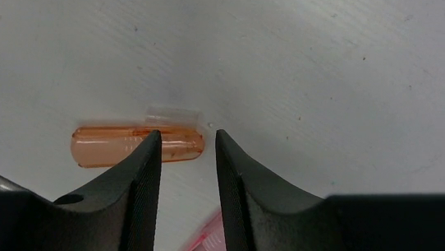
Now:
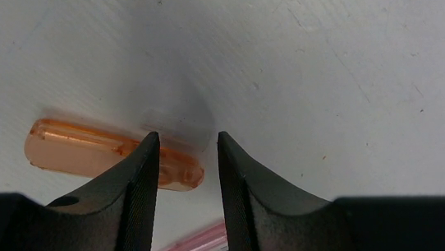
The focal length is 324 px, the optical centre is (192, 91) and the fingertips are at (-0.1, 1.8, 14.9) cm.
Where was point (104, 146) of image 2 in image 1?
[124, 136]
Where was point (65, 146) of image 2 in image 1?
[97, 143]
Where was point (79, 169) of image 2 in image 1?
[109, 162]
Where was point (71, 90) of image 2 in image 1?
[94, 102]
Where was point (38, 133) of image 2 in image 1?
[77, 137]
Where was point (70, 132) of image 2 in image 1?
[99, 132]
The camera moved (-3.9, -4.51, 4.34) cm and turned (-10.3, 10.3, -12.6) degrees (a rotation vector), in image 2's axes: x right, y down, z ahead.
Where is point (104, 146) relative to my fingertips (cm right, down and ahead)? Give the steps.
Match in image 1: (124, 136)
Lens distortion: small
Without the rotation = (124, 136) rotated by (10.3, -10.3, 12.6) degrees = (59, 55)
Disparity in y = 55 − 146 = -91 px
Pixels from centre = 55 − 91 = -36 px
Depth = (focal length × move down − pixels from centre × move ahead) / disparity = (324 × (-4.51) − (-36) × 4.34) / (-91) = (-1461.24 − (-156.24)) / (-91) = -1305 / (-91) = 14.3 cm
Right of the camera = (x − centre x) × depth / focal length = (104 − 192) × 14.3 / 324 = -3.9 cm
Down from the camera = (y − centre y) × depth / focal length = (146 − 91) × 14.3 / 324 = 2.4 cm
From the fingertips = (right, down, depth) − fingertips = (-3.9, 2.4, 14.3) − (-0.1, 1.8, 14.9) = (-3.8, 0.6, -0.6) cm
Would closing now pinch that exact spot? maybe
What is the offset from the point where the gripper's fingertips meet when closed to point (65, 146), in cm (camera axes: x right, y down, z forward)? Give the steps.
Match in image 1: (97, 143)
Lens distortion: small
Without the rotation = (97, 143) rotated by (10.3, -10.3, 12.6) degrees = (27, 56)
Disparity in y = 56 − 146 = -90 px
Pixels from centre = 56 − 91 = -35 px
Depth = (focal length × move down − pixels from centre × move ahead) / disparity = (324 × (-4.51) − (-35) × 4.34) / (-90) = (-1461.24 − (-151.9)) / (-90) = -1309.34 / (-90) = 14.5 cm
Right of the camera = (x − centre x) × depth / focal length = (65 − 192) × 14.5 / 324 = -5.7 cm
Down from the camera = (y − centre y) × depth / focal length = (146 − 91) × 14.5 / 324 = 2.5 cm
From the fingertips = (right, down, depth) − fingertips = (-5.7, 2.5, 14.5) − (-0.1, 1.8, 14.9) = (-5.6, 0.7, -0.4) cm
Would closing now pinch that exact spot? no
